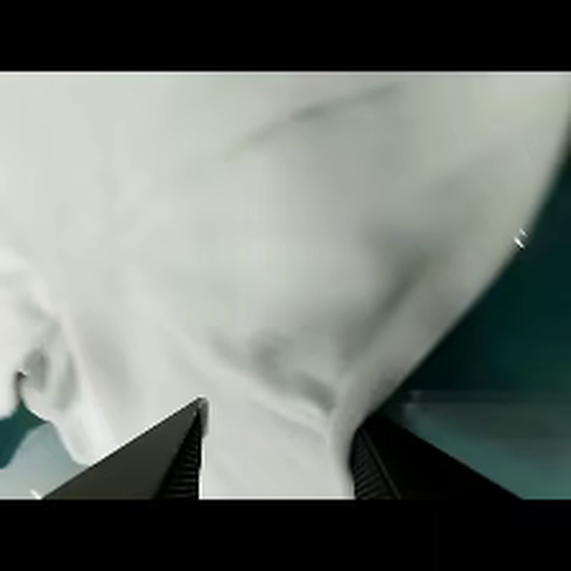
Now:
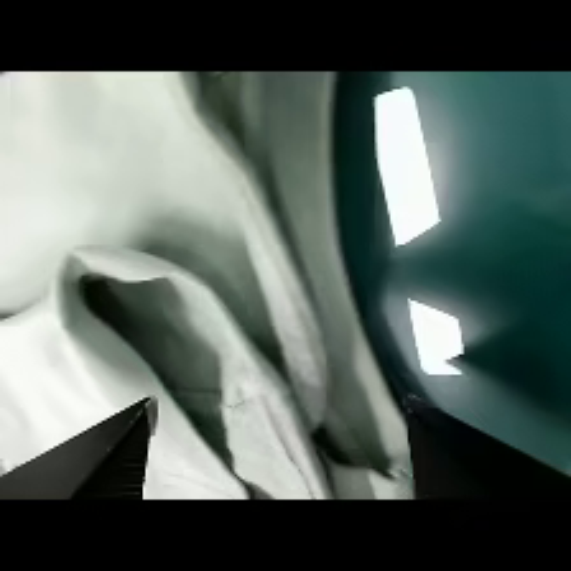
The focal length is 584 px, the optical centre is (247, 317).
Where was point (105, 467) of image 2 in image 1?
on the gripper
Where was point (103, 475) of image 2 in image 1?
on the gripper
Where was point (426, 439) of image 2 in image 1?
on the gripper
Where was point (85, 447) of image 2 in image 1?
on the gripper
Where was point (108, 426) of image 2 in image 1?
on the gripper
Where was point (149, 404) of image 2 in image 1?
on the gripper
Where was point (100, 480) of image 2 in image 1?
on the gripper
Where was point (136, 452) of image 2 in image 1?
on the gripper
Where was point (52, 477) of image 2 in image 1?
on the gripper
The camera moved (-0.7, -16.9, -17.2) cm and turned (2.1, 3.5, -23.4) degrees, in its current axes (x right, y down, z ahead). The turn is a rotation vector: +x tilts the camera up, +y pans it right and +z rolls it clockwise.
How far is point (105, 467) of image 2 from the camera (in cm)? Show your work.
In image 1: it moves with the camera, so can't triangulate
Depth ≈ 15.4 cm
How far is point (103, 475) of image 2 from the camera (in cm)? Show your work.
In image 1: it moves with the camera, so can't triangulate
Depth ≈ 15.3 cm
